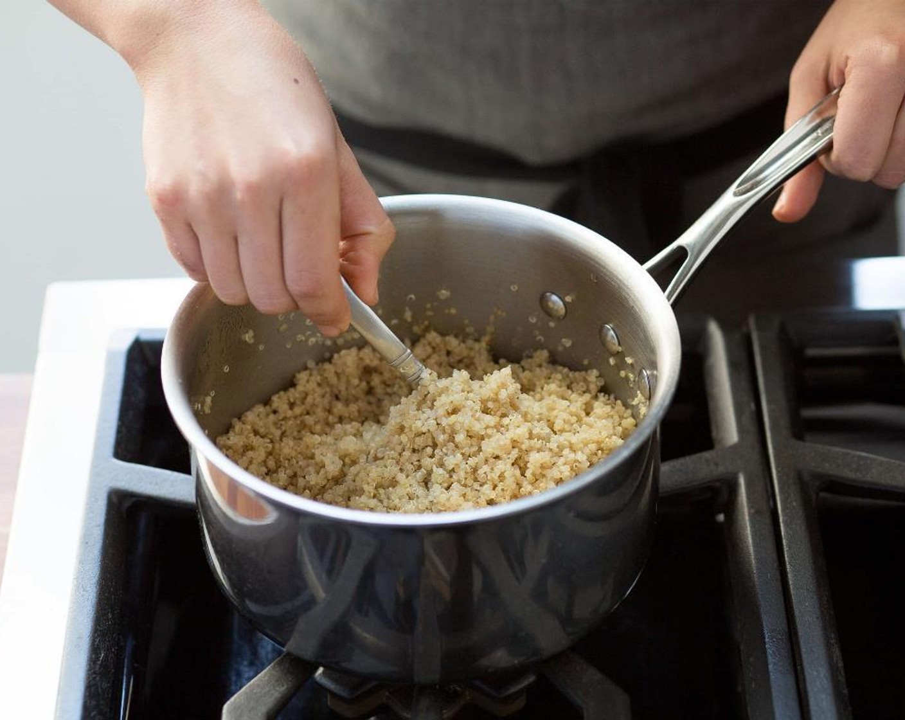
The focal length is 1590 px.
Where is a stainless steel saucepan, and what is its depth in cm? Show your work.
Position in the image: (470, 551)
Endpoints: (253, 620), (833, 103)
Size in the image = sqrt((833 - 253)**2 + (620 - 103)**2) = 777 px
Actual size ~ 31.4 cm
Depth = focal length * actual size / size in the image = 1590 * 31.4 / 777 = 64.3 cm
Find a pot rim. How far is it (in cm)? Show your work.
Position in the image: (461, 516)
Endpoints: (182, 433), (678, 328)
Size in the image = sqrt((678 - 182)**2 + (433 - 328)**2) = 507 px
Actual size ~ 20.1 cm
Depth = focal length * actual size / size in the image = 1590 * 20.1 / 507 = 63.0 cm
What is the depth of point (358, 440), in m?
0.720
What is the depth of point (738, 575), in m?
0.699
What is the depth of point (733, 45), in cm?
87.5
